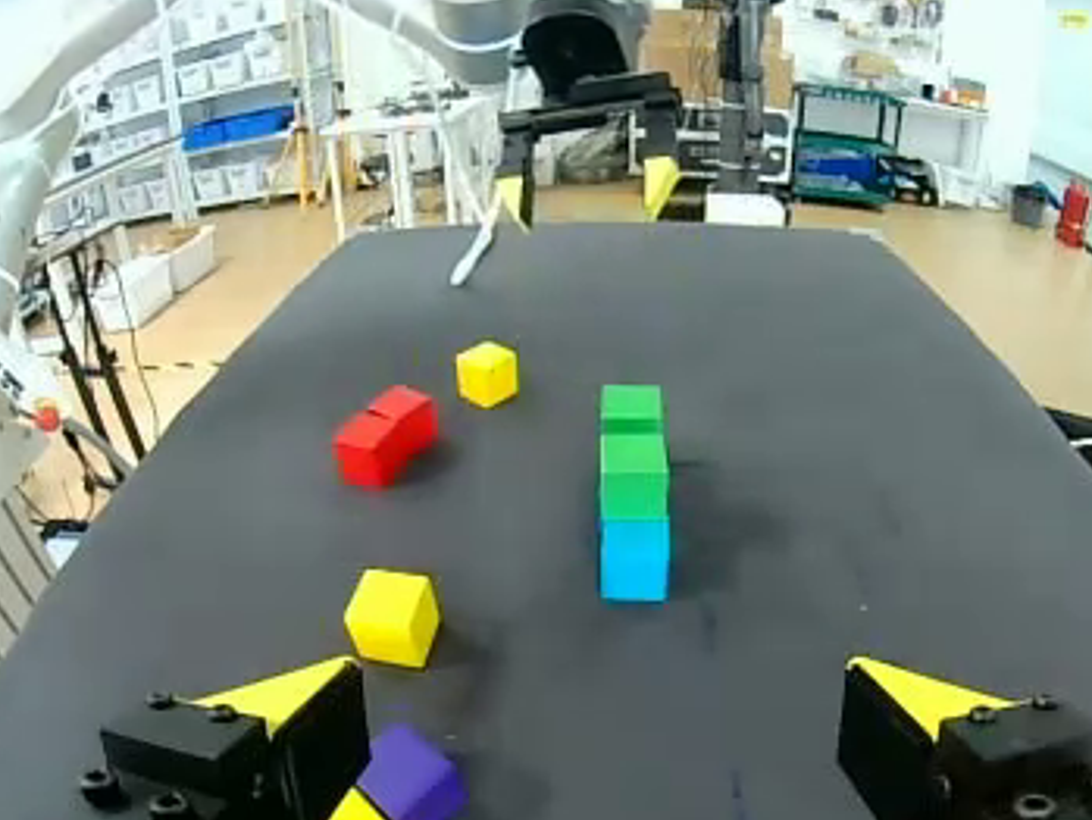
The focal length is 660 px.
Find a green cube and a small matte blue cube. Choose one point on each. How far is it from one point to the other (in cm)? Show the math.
Green cube: at (630, 458), depth ≈ 30.0 cm
Small matte blue cube: at (630, 546), depth ≈ 29.5 cm
Gap in the image plane ≈ 3.9 cm
Depth gap = 30.0 - 29.5 = 0.5 cm
Distance = √(gap in the image plane² + depth gap²) = √(3.9² + 0.5²) = 3.9 cm
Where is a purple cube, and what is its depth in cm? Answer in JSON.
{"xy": [414, 787], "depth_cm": 19.2}
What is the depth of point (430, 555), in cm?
32.7
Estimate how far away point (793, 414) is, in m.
0.441
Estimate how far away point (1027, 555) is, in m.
0.324
